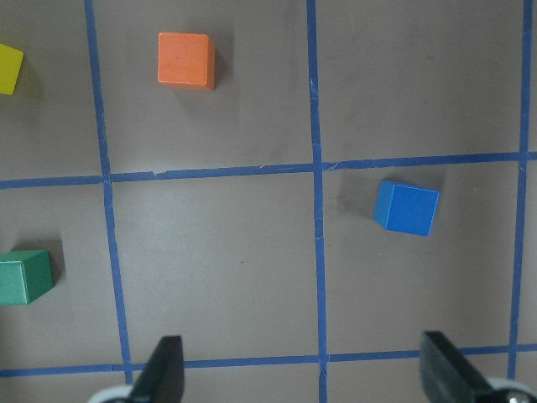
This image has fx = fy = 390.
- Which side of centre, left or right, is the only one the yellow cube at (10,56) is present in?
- left
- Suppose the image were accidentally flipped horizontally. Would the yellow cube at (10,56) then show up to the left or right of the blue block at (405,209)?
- right
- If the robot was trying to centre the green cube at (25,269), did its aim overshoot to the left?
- no
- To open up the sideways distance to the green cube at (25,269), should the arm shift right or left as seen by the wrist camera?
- right
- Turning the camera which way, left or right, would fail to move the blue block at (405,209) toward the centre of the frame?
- left
